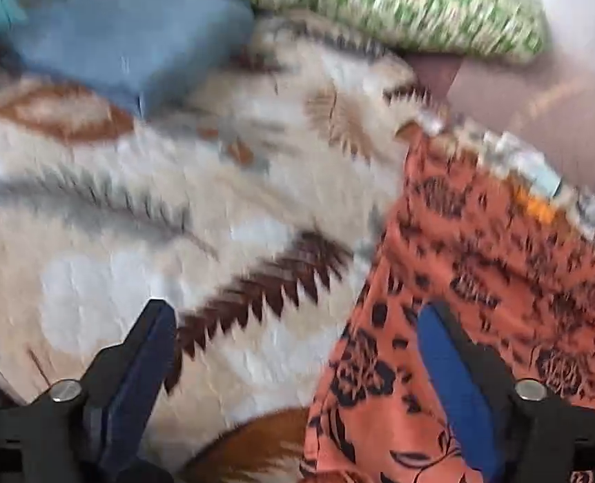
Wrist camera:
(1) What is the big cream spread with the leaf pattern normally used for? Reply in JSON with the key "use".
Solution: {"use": "covering a bed or keeping someone warm"}
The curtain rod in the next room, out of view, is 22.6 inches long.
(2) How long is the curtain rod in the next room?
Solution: The curtain rod in the next room is 22.6 inches long.
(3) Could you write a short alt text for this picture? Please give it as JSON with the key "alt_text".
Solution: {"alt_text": "A two-fingered gripper above an orange cloth with black flowers, lying on a cream leaf-patterned blanket."}
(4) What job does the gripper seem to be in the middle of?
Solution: Handling or folding a cloth
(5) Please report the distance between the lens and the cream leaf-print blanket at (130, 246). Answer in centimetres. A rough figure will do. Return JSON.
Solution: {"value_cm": 32}
